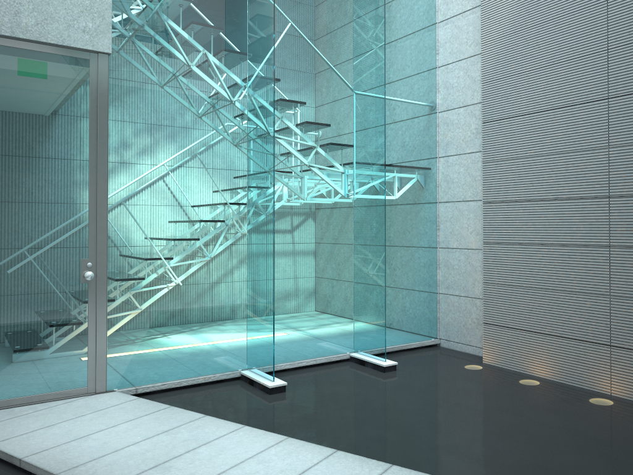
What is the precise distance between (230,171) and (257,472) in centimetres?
210

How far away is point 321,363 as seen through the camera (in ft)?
13.7

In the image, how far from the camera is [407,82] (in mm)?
4712

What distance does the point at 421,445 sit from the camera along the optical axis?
264 cm

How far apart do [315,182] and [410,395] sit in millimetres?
1673

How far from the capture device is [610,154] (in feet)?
11.3

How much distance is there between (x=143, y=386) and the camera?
11.2 feet

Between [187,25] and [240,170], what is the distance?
1.01 meters

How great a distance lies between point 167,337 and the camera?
3516 mm

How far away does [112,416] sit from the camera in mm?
2871

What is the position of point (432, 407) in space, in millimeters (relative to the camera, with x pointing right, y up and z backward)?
(675, -1103, -3191)

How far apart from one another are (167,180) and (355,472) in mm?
2144

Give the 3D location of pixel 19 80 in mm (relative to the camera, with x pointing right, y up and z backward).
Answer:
(-1666, 776, -3072)

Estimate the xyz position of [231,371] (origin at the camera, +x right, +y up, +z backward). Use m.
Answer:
(-0.58, -1.05, -3.76)

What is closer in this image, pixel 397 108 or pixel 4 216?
pixel 4 216

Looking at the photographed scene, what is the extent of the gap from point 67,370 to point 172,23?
225cm

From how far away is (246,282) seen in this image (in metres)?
3.83

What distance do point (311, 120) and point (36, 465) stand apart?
9.24ft

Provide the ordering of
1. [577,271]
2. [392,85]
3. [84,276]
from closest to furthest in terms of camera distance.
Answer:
1. [84,276]
2. [577,271]
3. [392,85]

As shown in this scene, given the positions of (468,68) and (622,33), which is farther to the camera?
(468,68)

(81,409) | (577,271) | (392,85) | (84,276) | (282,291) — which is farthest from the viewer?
(392,85)

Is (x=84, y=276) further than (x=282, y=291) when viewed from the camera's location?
No

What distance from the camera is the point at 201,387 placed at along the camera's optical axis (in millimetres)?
3598
